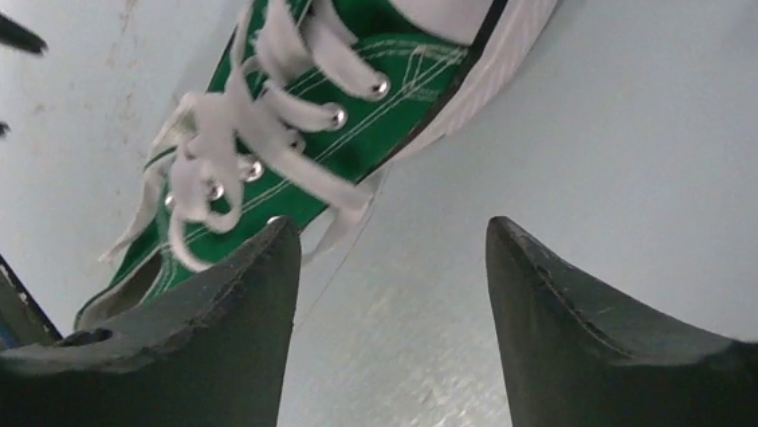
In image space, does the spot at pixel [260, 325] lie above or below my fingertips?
below
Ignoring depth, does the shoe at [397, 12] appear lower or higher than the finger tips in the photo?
higher
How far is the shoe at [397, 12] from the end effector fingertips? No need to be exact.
0.07 m
